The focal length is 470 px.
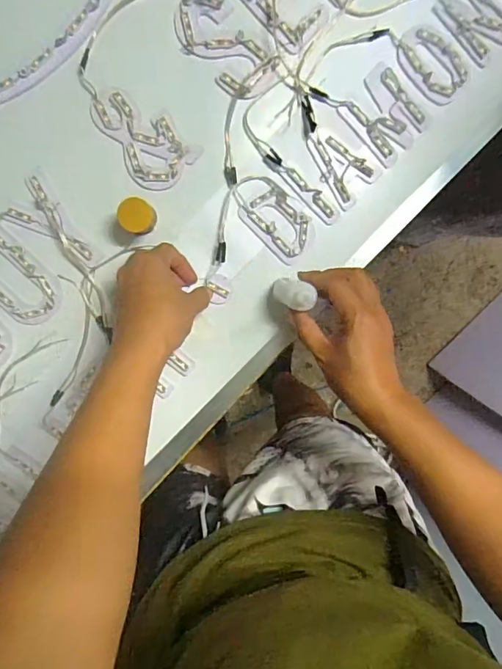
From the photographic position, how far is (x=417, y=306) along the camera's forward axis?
130.0cm

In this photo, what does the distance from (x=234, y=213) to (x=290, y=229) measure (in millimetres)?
63

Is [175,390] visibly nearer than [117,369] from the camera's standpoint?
No

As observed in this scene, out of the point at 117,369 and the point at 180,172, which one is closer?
the point at 117,369

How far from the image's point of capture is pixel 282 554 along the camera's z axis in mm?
442

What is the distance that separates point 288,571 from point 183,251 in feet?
1.08

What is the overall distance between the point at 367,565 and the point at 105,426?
27.8 cm

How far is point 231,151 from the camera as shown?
48.6cm

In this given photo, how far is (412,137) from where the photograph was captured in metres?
0.50

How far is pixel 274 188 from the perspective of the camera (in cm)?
49.3

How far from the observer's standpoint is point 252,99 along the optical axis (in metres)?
0.48

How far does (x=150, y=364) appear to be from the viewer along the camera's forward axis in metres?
0.37

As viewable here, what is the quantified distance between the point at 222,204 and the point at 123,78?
15.6cm

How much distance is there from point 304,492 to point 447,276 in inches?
37.67

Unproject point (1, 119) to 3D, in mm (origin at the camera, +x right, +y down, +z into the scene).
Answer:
(-247, -213, 461)

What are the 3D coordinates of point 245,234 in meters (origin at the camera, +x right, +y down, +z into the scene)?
(-0.006, -0.107, 0.498)

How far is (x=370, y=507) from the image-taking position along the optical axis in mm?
503

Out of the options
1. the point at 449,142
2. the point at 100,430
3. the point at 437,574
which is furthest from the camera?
the point at 449,142

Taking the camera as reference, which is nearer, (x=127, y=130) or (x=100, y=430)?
(x=100, y=430)

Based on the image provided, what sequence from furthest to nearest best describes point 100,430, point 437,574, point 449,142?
1. point 449,142
2. point 437,574
3. point 100,430

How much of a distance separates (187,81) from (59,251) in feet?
0.72

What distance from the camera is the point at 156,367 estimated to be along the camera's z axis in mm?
377

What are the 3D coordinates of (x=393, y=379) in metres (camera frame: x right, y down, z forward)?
(0.135, 0.043, 0.443)
